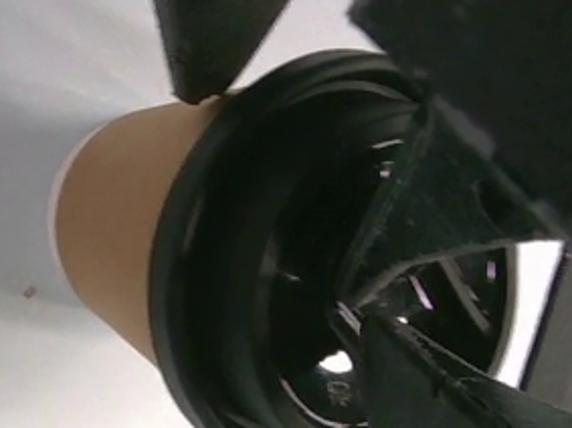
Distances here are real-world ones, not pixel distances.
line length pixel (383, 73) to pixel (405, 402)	0.062 metres.
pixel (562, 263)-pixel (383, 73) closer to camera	Pixel (383, 73).
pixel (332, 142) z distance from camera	0.139 metres.
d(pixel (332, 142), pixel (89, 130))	0.106 metres.
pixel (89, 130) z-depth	0.223 metres.
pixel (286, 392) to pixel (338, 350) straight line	0.014 metres.
